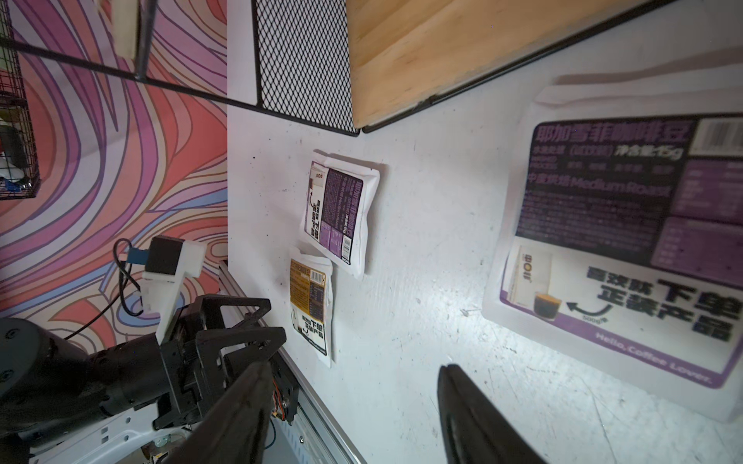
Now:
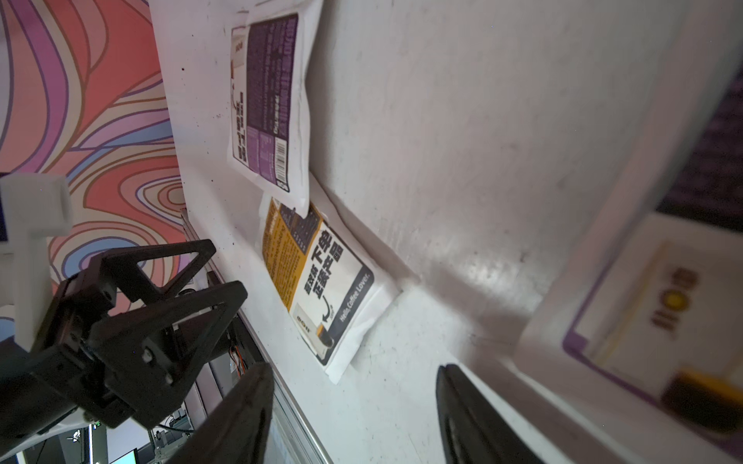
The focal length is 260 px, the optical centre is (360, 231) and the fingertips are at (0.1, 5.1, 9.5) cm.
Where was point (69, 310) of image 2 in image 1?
[181, 325]
